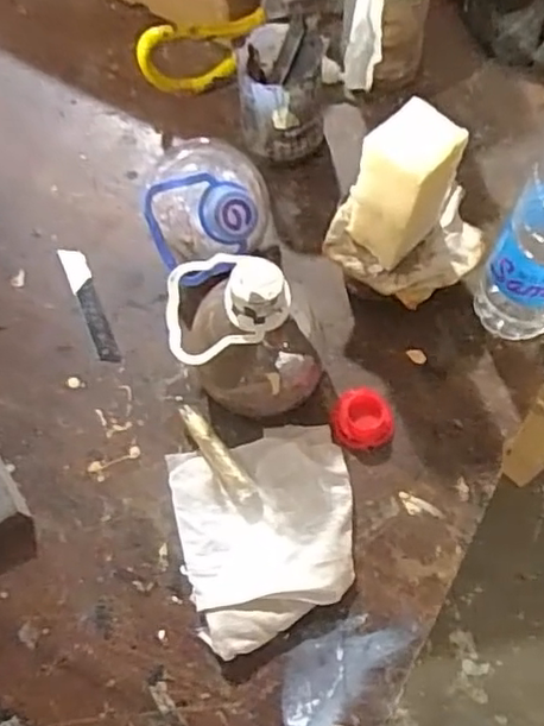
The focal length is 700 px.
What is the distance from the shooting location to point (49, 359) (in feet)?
1.76

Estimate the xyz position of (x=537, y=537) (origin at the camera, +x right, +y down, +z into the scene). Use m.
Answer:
(0.499, 0.330, 1.230)

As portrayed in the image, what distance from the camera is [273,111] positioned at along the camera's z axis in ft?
1.79

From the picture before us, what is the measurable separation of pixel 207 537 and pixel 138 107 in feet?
1.20

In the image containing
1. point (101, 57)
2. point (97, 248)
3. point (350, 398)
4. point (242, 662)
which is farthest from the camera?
point (101, 57)

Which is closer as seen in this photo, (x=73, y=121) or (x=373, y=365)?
(x=373, y=365)

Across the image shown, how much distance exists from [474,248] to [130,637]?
0.36 meters

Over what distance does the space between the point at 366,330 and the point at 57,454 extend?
24.2cm

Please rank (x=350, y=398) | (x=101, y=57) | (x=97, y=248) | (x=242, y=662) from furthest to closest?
(x=101, y=57), (x=97, y=248), (x=350, y=398), (x=242, y=662)

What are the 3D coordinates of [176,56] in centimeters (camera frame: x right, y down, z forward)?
(-7.5, -24.7, 64.6)

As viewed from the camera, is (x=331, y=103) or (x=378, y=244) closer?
(x=378, y=244)

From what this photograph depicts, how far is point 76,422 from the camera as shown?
519mm

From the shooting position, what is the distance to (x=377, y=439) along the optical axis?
1.616ft

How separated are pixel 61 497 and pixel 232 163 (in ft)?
0.86

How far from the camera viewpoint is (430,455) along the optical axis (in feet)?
1.62

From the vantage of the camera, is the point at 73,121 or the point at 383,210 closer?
the point at 383,210

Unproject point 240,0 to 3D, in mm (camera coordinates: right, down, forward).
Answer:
(-20, -275, 608)

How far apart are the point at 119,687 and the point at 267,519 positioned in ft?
0.48

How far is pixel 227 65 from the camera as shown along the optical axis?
0.62m

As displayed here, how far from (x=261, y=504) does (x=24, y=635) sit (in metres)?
0.18

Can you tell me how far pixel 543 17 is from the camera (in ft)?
2.02

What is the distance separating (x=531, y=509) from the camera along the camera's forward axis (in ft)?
4.08

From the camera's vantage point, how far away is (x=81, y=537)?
19.01 inches
